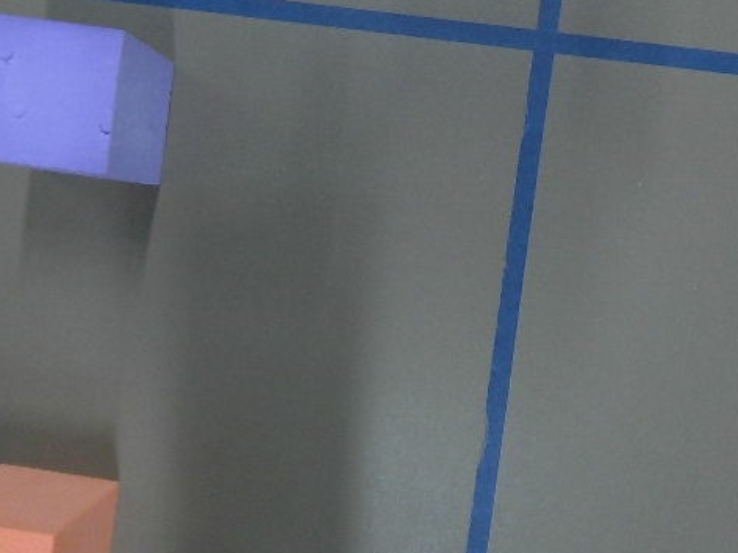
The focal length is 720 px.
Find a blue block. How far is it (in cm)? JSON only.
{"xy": [71, 97], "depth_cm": 29.3}
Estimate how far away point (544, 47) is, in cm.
34.9
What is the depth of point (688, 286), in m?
0.349
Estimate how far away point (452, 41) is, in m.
0.350
